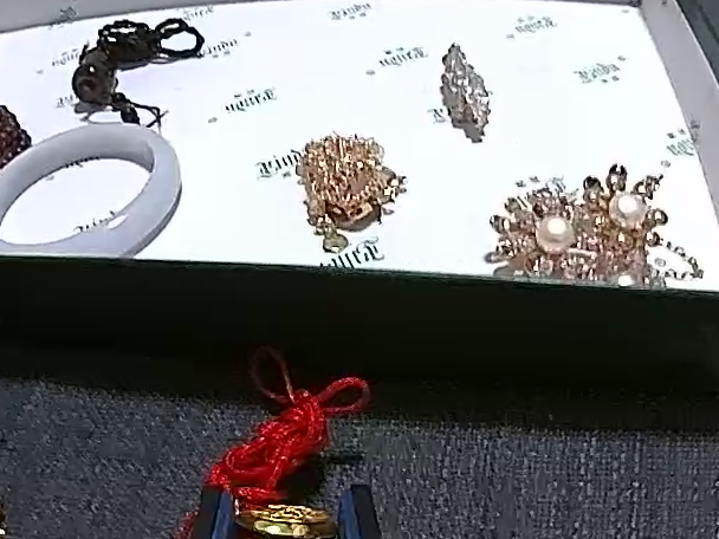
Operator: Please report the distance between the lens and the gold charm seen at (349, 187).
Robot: 201 mm or so.
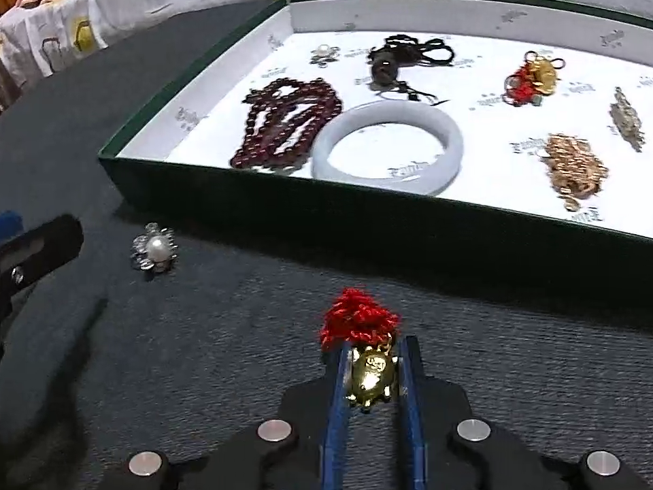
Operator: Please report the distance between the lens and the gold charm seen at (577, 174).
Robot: 164 mm or so.
